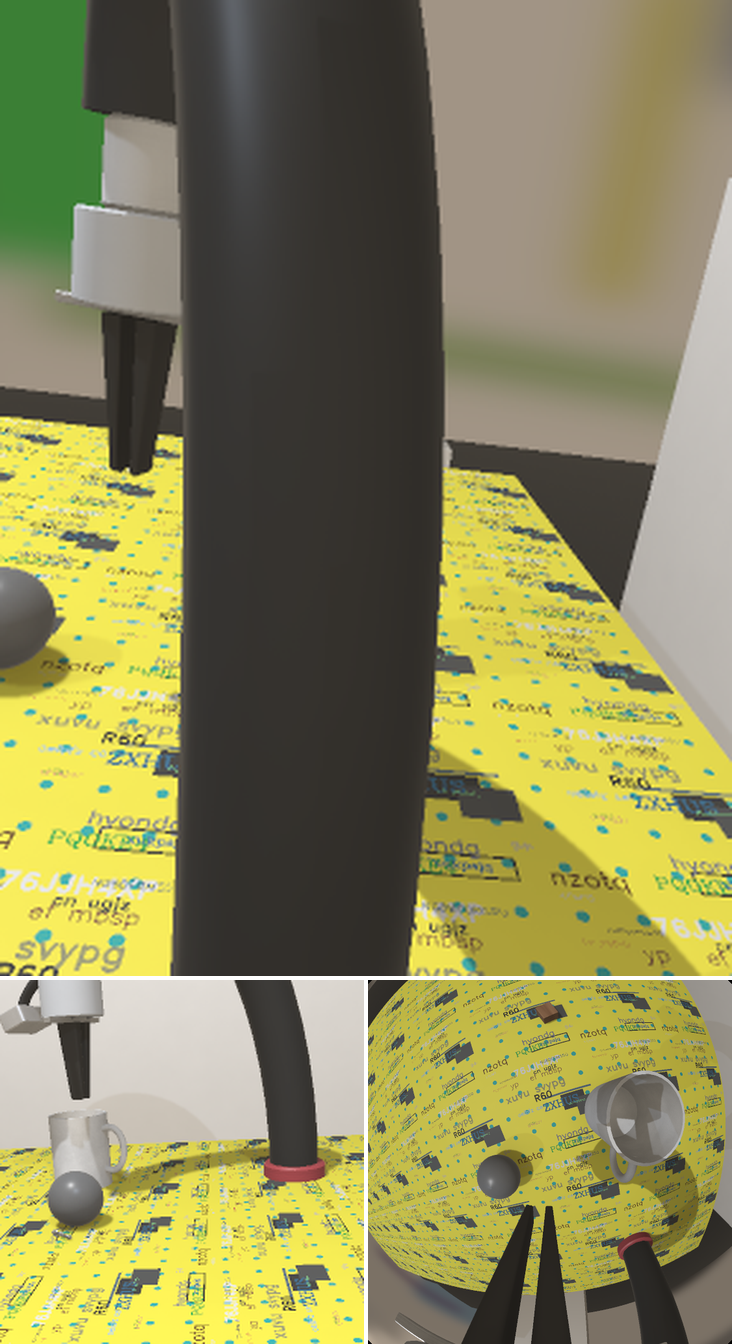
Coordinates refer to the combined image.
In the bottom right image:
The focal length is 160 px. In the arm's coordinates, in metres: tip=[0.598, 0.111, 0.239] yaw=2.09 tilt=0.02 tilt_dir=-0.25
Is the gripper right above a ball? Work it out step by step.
Ball: pixel (499, 1176)
Where the gripper would land: (549, 1152)
Error right in the picture ≈ -0.061 m
Error up in the picture ≈ -0.014 m
Picture right, in the arm's axes = (cos(yaw), sin(yaw)) = (cos(2.09), sin(2.09)) = (-0.496, 0.868)
Picture up, in the arm's axes = (-sin(yaw), cos(yaw)) = (-0.868, -0.496)
Move = error right × picture right + error up × picture up = -0.061 × (-0.496, 0.868) + (-0.014) × (-0.868, -0.496) = (0.042, -0.046) m
Target = tip + move = (0.598, 0.111) + (0.042, -0.046) = (0.640, 0.065) m
Distance to move = √(0.042² + (-0.046)²) = 0.062 m
Lined up (within 0.02 m)? 0.062 ≥ 0.02, so no
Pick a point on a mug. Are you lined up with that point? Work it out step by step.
Mug: pixel (637, 1119)
Where the gripper would land: (549, 1152)
Error right in the picture ≈ 0.129 m
Error up in the picture ≈ 0.059 m
Picture right, in the arm's axes = (cos(yaw), sin(yaw)) = (cos(2.09), sin(2.09)) = (-0.496, 0.868)
Picture up, in the arm's axes = (-sin(yaw), cos(yaw)) = (-0.868, -0.496)
Move = error right × picture right + error up × picture up = 0.129 × (-0.496, 0.868) + 0.059 × (-0.868, -0.496) = (-0.115, 0.083) m
Target = tip + move = (0.598, 0.111) + (-0.115, 0.083) = (0.483, 0.194) m
Distance to move = √((-0.115)² + 0.083²) = 0.142 m
Lined up (within 0.02 m)? 0.142 ≥ 0.02, so no
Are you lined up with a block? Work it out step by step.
Block: pixel (546, 1012)
Where the gripper would land: (549, 1152)
Error right in the picture ≈ -0.005 m
Error up in the picture ≈ 0.208 m
Picture right, in the arm's axes = (cos(yaw), sin(yaw)) = (cos(2.09), sin(2.09)) = (-0.496, 0.868)
Picture up, in the arm's axes = (-sin(yaw), cos(yaw)) = (-0.868, -0.496)
Move = error right × picture right + error up × picture up = -0.005 × (-0.496, 0.868) + 0.208 × (-0.868, -0.496) = (-0.178, -0.108) m
Target = tip + move = (0.598, 0.111) + (-0.178, -0.108) = (0.420, 0.003) m
Distance to move = √((-0.178)² + (-0.108)²) = 0.208 m
Lined up (within 0.02 m)? 0.208 ≥ 0.02, so no
